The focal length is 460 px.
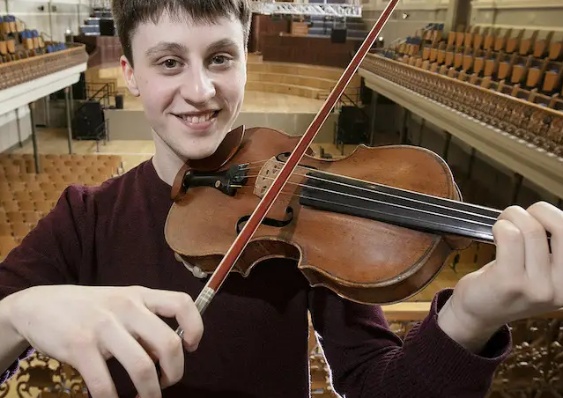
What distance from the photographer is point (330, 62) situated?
52.2 ft

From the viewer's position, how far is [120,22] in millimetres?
1028

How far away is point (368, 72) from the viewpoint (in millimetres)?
13107

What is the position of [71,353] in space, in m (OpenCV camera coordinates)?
(-0.28, 0.20, 0.59)

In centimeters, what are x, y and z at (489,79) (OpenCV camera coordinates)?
(325, -191, 767)

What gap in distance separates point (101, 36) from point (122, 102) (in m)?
3.26

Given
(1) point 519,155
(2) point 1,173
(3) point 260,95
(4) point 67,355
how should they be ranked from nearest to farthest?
(4) point 67,355 → (1) point 519,155 → (2) point 1,173 → (3) point 260,95

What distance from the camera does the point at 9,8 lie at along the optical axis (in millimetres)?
11877

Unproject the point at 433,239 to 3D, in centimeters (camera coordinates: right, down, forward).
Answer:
(30, 8, 97)

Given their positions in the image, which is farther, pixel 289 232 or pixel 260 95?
pixel 260 95

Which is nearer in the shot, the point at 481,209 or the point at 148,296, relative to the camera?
the point at 148,296

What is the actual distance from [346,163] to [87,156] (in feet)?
35.4

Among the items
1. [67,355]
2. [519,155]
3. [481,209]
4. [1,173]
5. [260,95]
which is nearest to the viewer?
[67,355]

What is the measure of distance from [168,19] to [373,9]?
19.0 m

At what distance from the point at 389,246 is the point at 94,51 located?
16.2 meters

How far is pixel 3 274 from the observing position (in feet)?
3.06

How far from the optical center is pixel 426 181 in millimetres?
1122

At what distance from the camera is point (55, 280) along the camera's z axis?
997mm

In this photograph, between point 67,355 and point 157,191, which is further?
point 157,191

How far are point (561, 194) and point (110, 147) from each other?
11069 millimetres

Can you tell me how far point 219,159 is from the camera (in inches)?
46.3

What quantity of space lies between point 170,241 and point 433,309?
1.73ft

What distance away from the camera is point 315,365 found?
2692 millimetres
